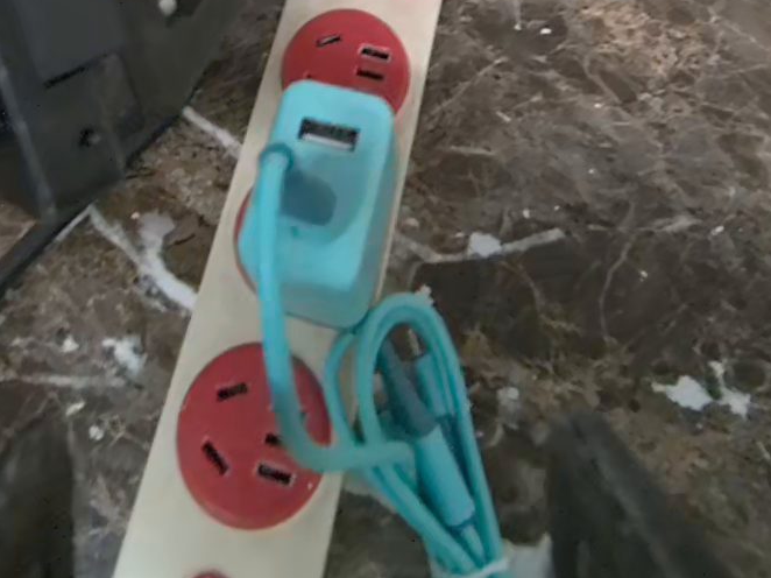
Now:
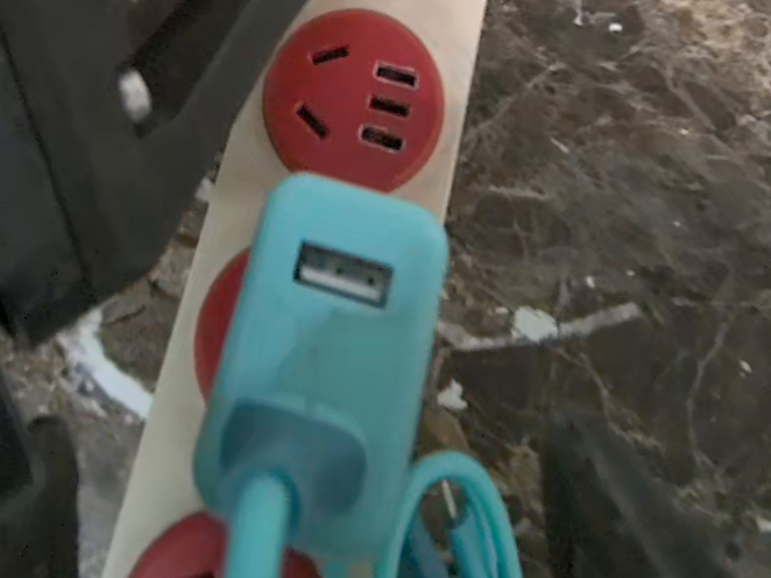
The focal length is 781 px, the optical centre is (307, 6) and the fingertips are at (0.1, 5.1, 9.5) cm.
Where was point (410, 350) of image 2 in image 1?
[368, 176]
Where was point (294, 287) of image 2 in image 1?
[297, 141]
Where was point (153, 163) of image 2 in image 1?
[176, 42]
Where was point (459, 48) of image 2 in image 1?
[420, 36]
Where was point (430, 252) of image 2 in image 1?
[382, 122]
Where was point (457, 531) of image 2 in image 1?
[418, 362]
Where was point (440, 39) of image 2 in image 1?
[406, 29]
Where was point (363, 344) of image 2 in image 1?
[340, 174]
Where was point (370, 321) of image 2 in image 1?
[344, 159]
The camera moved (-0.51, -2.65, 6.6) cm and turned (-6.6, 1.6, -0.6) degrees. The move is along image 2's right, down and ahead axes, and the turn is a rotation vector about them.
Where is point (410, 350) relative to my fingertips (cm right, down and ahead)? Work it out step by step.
Match in image 1: (368, 176)
Lens distortion: small
Without the rotation = (368, 176) rotated by (6.6, -1.6, 0.6) degrees = (344, 84)
Parallax in y = 84 - 350 = -266 px
Pixels from centre = 84 - 6 = 78 px
Depth = (focal length × move down - pixels from centre × move ahead) / parallax = (781 × (-2.65) - 78 × 6.6) / (-266) = (-2069.65 - 514.8) / (-266) = -2584.45 / (-266) = 9.7 cm
Right of the camera ≈ 1.3 cm
Down from the camera ≈ 4.0 cm
From the fingertips = (right, down, depth) - fingertips = (1.3, 4.0, 9.7) - (0.1, 5.1, 9.5) = (1.2, -1.1, 0.2) cm
Between the fingers? maybe
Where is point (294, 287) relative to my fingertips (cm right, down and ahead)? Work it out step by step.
Match in image 1: (297, 141)
Lens distortion: small
Without the rotation = (297, 141) rotated by (6.6, -1.6, 0.6) degrees = (274, 50)
Parallax in y = 50 - 287 = -237 px
Pixels from centre = 50 - 6 = 44 px
Depth = (focal length × move down - pixels from centre × move ahead) / parallax = (781 × (-2.65) - 44 × 6.6) / (-237) = (-2069.65 - 290.4) / (-237) = -2360.05 / (-237) = 10.0 cm
Right of the camera ≈ -0.2 cm
Down from the camera ≈ 3.3 cm
From the fingertips = (right, down, depth) - fingertips = (-0.2, 3.3, 10.0) - (0.1, 5.1, 9.5) = (-0.3, -1.8, 0.5) cm
Between the fingers? maybe
